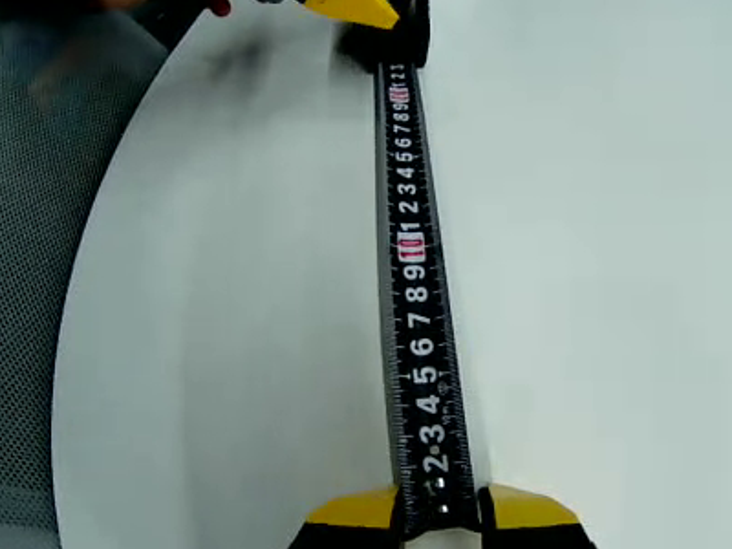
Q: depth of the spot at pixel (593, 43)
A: 22.0 cm
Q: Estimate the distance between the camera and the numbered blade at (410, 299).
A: 13.3 cm
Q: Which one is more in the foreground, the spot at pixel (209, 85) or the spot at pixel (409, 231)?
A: the spot at pixel (409, 231)
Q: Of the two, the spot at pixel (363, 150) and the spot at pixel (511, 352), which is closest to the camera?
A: the spot at pixel (511, 352)
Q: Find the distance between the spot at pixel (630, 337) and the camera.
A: 12.9 cm
